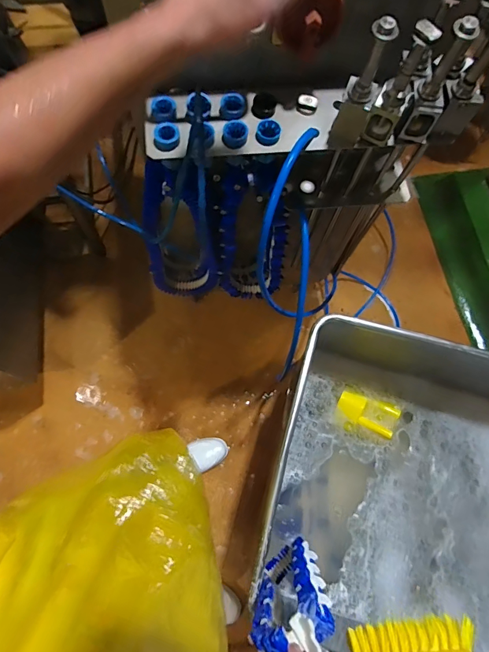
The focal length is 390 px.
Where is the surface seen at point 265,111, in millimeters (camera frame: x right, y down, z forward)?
(33, -339, 610)

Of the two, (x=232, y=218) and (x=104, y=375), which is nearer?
(x=232, y=218)

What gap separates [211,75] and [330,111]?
19.3 centimetres

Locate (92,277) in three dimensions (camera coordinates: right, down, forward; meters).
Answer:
(-0.645, -0.205, 1.643)

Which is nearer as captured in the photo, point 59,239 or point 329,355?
point 329,355

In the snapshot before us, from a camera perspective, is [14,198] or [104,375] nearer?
[14,198]

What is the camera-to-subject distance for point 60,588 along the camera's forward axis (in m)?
0.212

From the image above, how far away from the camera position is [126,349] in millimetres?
1528

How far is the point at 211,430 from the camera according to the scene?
1.462 metres

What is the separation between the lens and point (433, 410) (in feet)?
3.809

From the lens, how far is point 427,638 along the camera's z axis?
465 mm

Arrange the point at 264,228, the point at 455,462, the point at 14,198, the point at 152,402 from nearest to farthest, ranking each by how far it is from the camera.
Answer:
1. the point at 14,198
2. the point at 264,228
3. the point at 455,462
4. the point at 152,402

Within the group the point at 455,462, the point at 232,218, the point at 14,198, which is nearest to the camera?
the point at 14,198

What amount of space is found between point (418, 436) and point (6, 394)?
1428mm

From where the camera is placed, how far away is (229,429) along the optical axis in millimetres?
1468

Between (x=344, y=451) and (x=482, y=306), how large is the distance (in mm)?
1015

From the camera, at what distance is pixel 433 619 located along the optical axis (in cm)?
48.8

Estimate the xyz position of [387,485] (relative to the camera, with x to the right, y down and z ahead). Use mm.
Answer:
(389, 435, 1052)

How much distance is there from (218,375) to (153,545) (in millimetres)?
1151

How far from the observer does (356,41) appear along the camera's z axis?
58.2 centimetres

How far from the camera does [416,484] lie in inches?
41.56

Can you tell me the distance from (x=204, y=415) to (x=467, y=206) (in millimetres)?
1446

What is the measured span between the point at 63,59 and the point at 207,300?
50.24 inches
